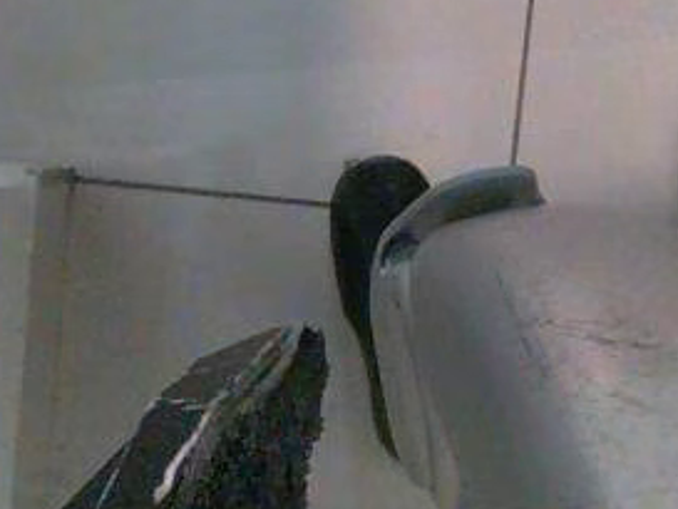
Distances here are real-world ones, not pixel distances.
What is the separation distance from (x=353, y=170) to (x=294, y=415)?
1.681 feet

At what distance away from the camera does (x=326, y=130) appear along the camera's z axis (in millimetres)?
637

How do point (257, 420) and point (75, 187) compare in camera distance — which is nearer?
point (257, 420)

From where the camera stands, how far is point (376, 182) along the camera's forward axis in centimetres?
60.4

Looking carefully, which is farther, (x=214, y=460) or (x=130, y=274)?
(x=130, y=274)

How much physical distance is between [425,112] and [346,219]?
0.088 m

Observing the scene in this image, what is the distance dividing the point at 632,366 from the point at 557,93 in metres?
0.504

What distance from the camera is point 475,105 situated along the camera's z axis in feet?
2.081

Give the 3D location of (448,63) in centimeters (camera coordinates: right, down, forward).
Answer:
(6.9, -12.1, 63.1)

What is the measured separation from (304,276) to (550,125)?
0.185m

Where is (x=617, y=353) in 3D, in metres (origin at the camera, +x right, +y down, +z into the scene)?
(0.046, 0.016, 0.164)

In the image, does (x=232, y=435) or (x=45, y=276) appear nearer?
(x=232, y=435)

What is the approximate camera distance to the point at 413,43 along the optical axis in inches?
24.81

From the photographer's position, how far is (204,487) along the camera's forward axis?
0.087 meters

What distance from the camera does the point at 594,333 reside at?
17.2 centimetres

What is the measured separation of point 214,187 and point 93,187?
2.87 inches

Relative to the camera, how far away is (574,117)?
642 mm

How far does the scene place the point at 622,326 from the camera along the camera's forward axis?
0.567ft

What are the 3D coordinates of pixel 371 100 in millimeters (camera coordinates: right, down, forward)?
(21, -97, 633)

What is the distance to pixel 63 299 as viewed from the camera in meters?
0.641

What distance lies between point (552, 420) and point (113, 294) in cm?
51.9
